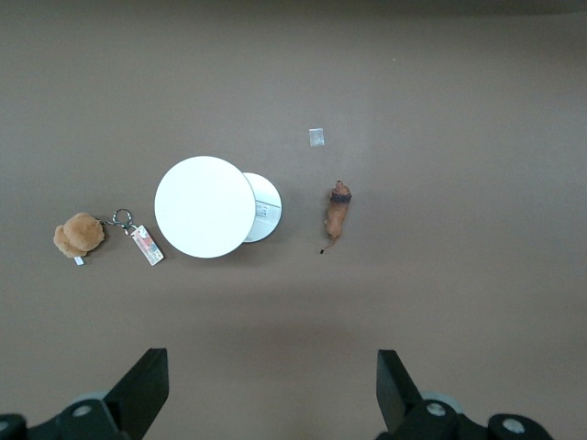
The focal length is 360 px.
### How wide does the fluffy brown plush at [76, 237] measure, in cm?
approximately 7.8 cm

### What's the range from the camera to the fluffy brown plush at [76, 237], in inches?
approximately 23.3 in

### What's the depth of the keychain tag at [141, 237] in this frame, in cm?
approximately 63.2 cm

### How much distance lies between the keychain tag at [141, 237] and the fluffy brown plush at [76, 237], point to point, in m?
approximately 0.101 m

